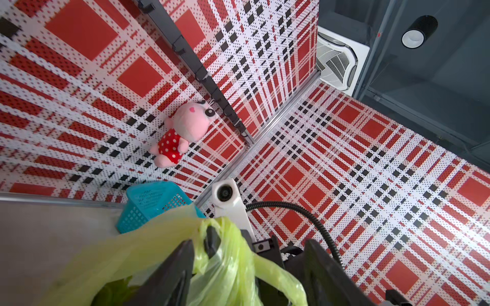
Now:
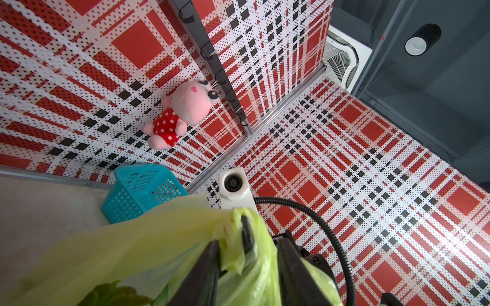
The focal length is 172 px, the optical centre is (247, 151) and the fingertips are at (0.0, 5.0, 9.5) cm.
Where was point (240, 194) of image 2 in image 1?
[231, 202]
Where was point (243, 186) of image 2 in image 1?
[233, 195]
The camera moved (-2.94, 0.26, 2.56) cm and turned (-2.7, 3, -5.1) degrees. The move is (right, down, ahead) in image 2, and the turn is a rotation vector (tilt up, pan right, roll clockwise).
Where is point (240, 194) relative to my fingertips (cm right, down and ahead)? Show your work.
Match in image 1: (231, 202)
Lens distortion: small
Without the rotation = (231, 202) rotated by (2.7, -3, 5.1) degrees = (218, 192)
Parallax in x = 218 - 240 = -22 px
Pixels from centre = 218 - 247 = -29 px
Depth = (focal length * move right - pixels from centre * move ahead) / parallax = (172 * (-2.94) - (-29) * 2.56) / (-22) = (-505.68 - (-74.24)) / (-22) = -431.44 / (-22) = 19.6 cm
Right of the camera ≈ -0.8 cm
Down from the camera ≈ 4.6 cm
From the fingertips = (right, down, depth) - fingertips = (-0.8, 4.6, 19.6) - (0.0, 5.0, 9.5) = (-0.8, -0.4, 10.1) cm
Between the fingers? no
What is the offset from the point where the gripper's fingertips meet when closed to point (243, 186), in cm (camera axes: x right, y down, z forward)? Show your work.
Match in image 1: (233, 195)
Lens distortion: small
Without the rotation = (233, 195) rotated by (2.7, -3, 5.1) degrees = (221, 185)
Parallax in x = 221 - 243 = -22 px
Pixels from centre = 221 - 247 = -26 px
Depth = (focal length * move right - pixels from centre * move ahead) / parallax = (172 * (-2.94) - (-26) * 2.56) / (-22) = (-505.68 - (-66.56)) / (-22) = -439.12 / (-22) = 20.0 cm
Right of the camera ≈ -0.4 cm
Down from the camera ≈ 3.8 cm
From the fingertips = (right, down, depth) - fingertips = (-0.4, 3.8, 20.0) - (0.0, 5.0, 9.5) = (-0.4, -1.2, 10.5) cm
Between the fingers? no
